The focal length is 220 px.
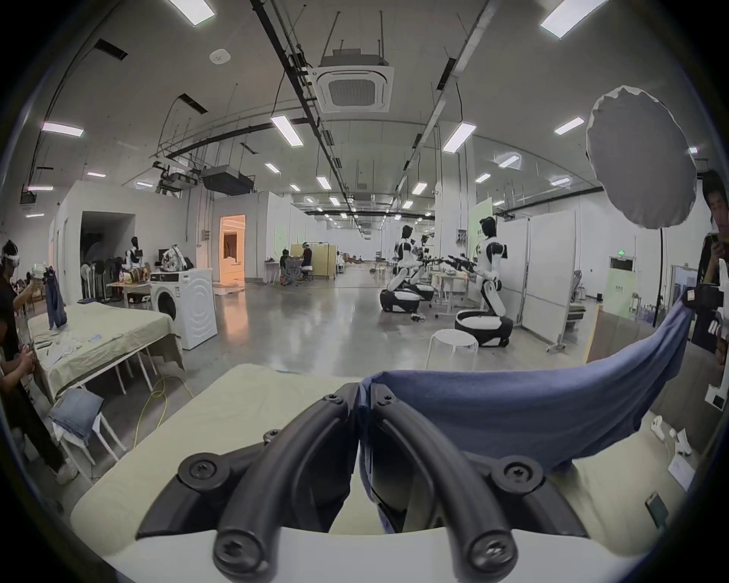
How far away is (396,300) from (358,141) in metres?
5.85

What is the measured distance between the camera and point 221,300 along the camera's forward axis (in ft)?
13.55

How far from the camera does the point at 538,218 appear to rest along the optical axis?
240.4 centimetres

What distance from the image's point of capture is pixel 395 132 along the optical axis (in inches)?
220.00

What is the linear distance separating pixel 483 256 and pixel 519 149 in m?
6.91

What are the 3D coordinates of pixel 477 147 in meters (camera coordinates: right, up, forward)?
(3.795, 4.915, 5.579)

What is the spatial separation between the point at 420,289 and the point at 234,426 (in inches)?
182.66

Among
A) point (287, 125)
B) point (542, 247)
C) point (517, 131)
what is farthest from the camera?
point (517, 131)

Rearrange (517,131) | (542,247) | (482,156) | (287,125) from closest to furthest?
(542,247) → (287,125) → (517,131) → (482,156)

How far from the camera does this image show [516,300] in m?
3.07

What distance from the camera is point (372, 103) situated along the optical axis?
232.6 centimetres

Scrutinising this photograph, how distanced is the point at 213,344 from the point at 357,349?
66.77 inches

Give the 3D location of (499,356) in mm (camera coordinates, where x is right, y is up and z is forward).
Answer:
(1497, -714, 2035)

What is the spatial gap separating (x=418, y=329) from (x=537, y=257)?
2.15 metres

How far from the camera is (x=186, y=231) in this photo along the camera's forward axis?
5352mm

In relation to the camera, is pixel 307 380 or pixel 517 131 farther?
pixel 517 131

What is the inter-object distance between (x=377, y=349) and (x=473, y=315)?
1.28 m

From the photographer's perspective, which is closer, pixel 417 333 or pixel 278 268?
pixel 417 333

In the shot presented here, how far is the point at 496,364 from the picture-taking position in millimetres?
1879

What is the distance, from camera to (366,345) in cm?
247.5

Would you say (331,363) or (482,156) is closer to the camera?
(331,363)

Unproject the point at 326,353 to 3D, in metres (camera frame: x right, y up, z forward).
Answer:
(-0.411, -0.658, 2.240)

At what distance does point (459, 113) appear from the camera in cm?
418.4
